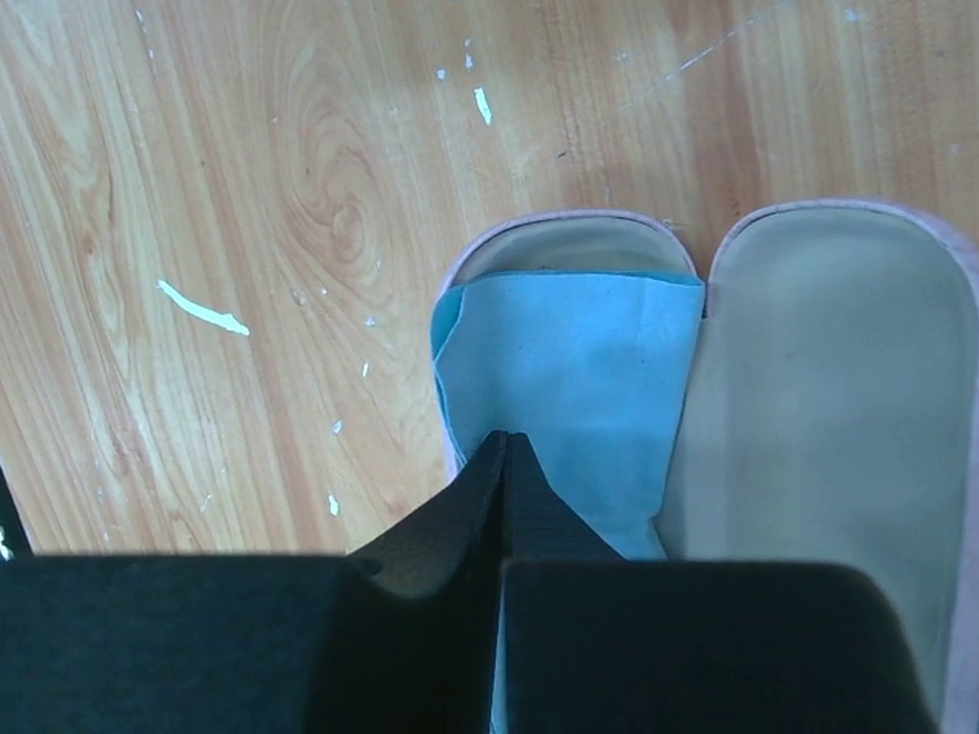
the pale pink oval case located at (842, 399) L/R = right
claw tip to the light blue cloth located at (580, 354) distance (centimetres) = 3
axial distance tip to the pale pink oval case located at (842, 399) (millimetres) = 7
